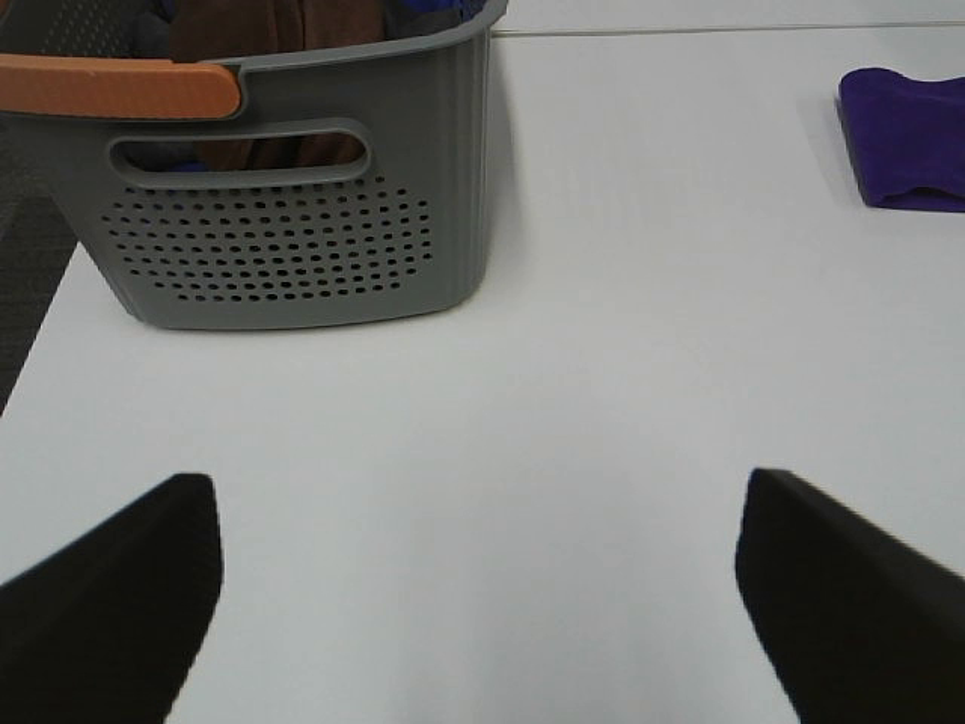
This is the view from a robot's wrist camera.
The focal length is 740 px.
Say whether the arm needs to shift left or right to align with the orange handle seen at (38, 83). left
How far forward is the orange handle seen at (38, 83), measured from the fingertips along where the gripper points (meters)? 0.229
